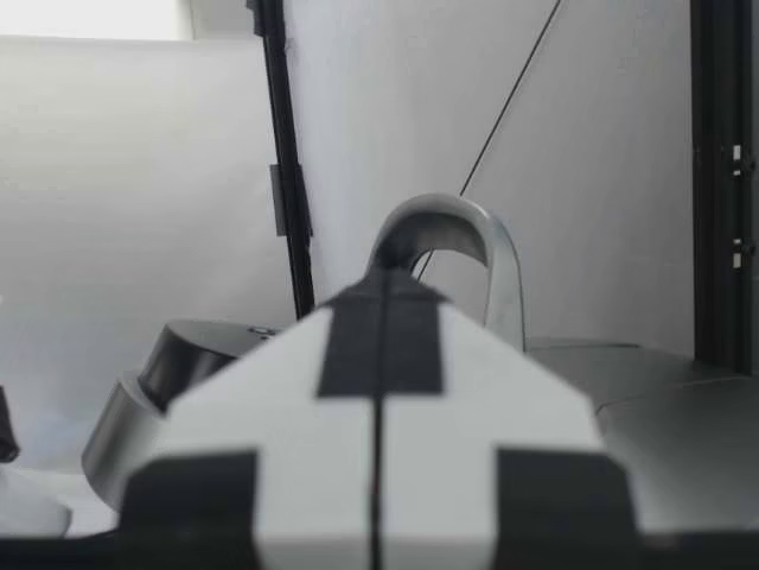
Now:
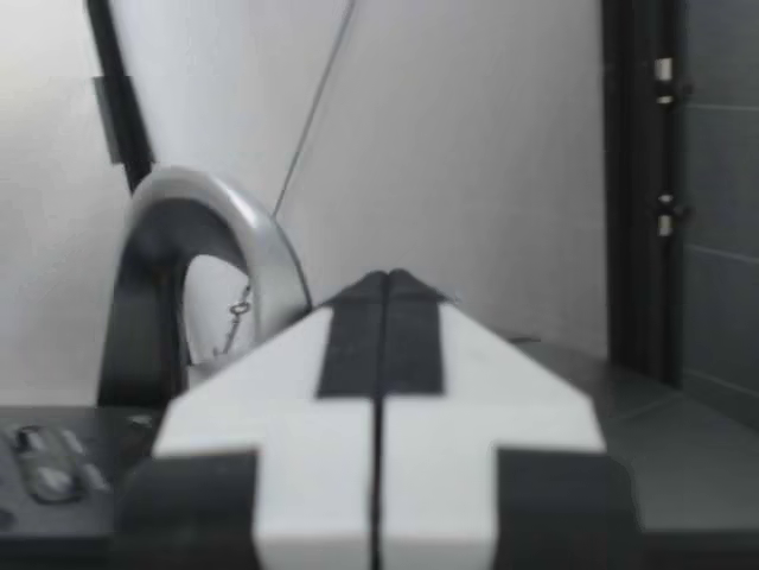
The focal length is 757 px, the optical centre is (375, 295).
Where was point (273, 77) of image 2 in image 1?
[429, 165]
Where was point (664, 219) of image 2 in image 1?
[736, 256]
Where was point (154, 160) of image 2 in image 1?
[312, 234]
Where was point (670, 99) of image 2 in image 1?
[739, 172]
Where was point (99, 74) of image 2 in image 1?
[275, 162]
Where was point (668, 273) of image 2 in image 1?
[740, 296]
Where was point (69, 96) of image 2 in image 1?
[249, 180]
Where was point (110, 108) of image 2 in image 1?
[282, 190]
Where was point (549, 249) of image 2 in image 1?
[651, 290]
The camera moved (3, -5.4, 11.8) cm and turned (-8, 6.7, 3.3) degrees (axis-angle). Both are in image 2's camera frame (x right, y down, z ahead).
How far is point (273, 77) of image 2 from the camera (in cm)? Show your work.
In image 1: (429, 165)
Lens distortion: small
With the camera's turn undone = (429, 165) rotated by (8, -6.7, -3.3) degrees = (330, 52)
Parallax in x = 330 - 273 = 57 px
Pixels from centre = 330 - 375 = -45 px
Depth = (focal length · move right - pixels from centre · move ahead) / parallax = (757 · 3 - (-45) · 11.8) / 57 = (2271 - (-531)) / 57 = 2802 / 57 = 49.2 cm
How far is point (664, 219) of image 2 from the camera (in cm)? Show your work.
In image 1: (736, 256)
Lens distortion: small
With the camera's turn undone = (736, 256) rotated by (8, -6.7, -3.3) degrees = (632, 135)
Parallax in y = 135 - 219 = -84 px
Pixels from centre = 135 - 295 = -160 px
Depth = (focal length · move down - pixels from centre · move ahead) / parallax = (757 · (-5.4) - (-160) · 11.8) / (-84) = (-4087.8 - (-1888)) / (-84) = -2199.8 / (-84) = 26.2 cm
